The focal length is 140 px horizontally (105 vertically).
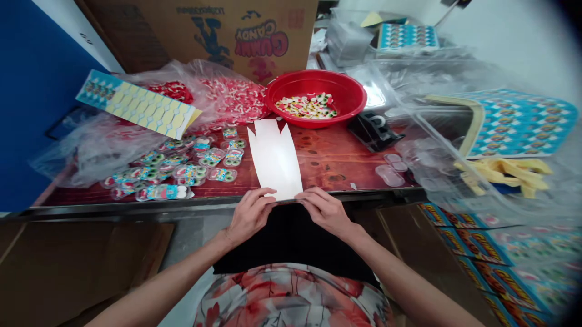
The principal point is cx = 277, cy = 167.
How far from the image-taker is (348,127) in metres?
0.486

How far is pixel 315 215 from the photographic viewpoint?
0.269m

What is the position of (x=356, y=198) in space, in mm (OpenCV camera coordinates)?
(385, 201, 698)

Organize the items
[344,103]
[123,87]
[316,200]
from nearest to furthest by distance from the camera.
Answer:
1. [316,200]
2. [123,87]
3. [344,103]

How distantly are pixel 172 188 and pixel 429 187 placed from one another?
2.101 ft

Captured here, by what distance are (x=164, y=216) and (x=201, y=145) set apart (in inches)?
33.37

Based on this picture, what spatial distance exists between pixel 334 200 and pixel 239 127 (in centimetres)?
41.4

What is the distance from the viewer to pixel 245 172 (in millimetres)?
396

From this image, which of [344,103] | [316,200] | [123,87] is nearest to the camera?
[316,200]

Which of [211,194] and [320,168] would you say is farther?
[320,168]

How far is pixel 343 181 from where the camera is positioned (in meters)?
0.391

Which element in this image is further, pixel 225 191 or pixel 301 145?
pixel 301 145

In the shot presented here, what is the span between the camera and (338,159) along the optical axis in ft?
1.395

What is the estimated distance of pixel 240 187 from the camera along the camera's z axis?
1.224ft

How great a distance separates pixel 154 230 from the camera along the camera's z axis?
2.795 ft

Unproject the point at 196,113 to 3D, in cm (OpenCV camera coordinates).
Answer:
(-20.1, -17.7, 35.0)

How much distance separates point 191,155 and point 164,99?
18.7cm

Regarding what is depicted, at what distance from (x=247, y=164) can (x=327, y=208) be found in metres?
0.260

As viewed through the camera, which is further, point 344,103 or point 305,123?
point 344,103

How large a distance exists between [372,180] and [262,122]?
41.7 cm

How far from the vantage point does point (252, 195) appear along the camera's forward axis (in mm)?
275

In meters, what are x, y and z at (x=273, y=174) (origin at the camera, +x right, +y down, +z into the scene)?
(-0.013, 0.026, 0.387)

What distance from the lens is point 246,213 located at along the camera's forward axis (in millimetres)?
258
